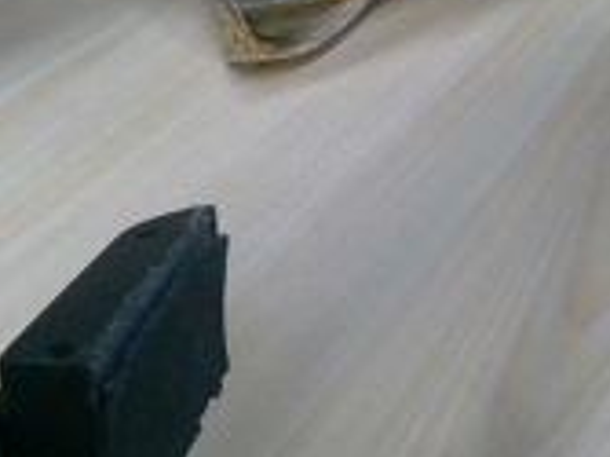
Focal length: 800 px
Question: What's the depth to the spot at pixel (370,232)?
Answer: Its depth is about 19.9 cm.

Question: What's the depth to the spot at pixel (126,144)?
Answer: Its depth is about 21.6 cm.

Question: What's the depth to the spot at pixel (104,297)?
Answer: Its depth is about 8.0 cm.

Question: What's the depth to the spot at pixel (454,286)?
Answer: Its depth is about 18.9 cm.

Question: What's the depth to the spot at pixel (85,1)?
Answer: Its depth is about 25.3 cm.

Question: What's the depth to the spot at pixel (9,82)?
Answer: Its depth is about 23.0 cm.

